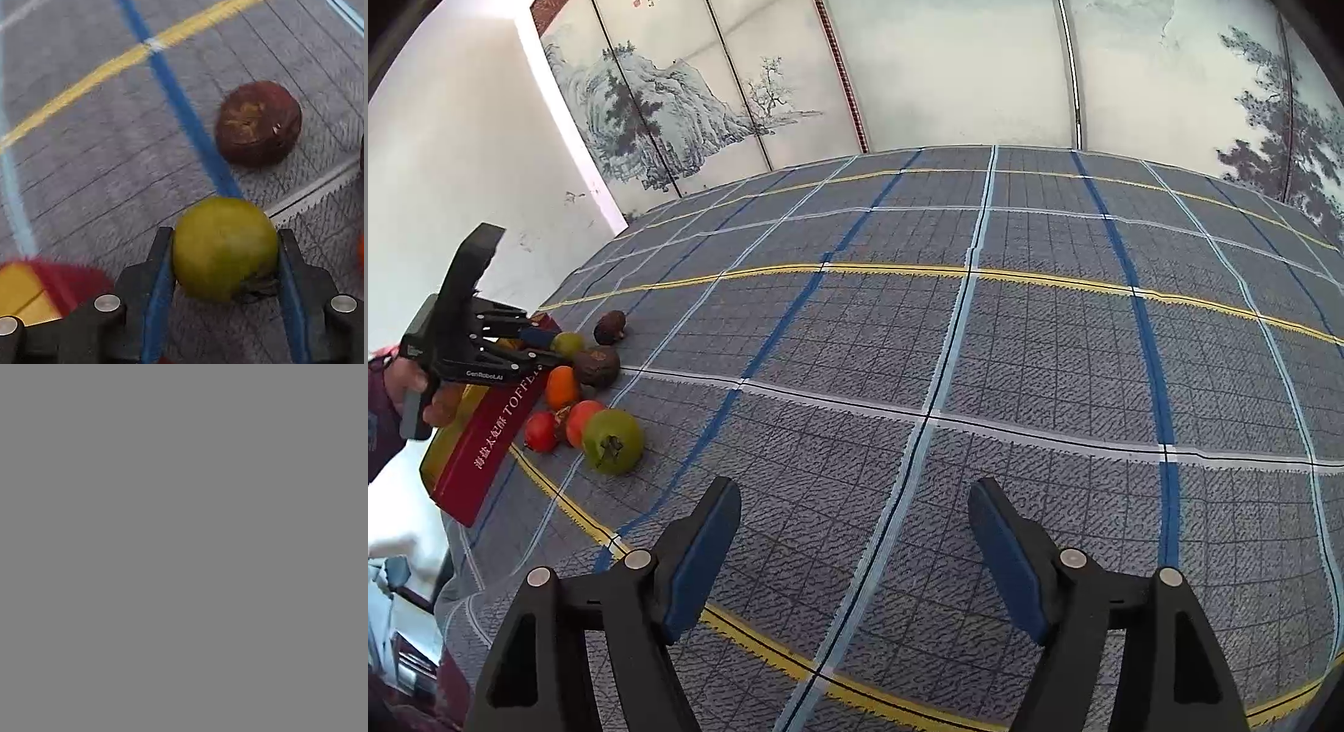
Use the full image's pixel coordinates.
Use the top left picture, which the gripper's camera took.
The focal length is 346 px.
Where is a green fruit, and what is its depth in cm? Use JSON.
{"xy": [225, 255], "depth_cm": 10.4}
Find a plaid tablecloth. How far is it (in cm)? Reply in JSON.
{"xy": [278, 4], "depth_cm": 18.0}
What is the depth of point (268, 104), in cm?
13.0
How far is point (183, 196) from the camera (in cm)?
14.8
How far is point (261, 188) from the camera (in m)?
0.144
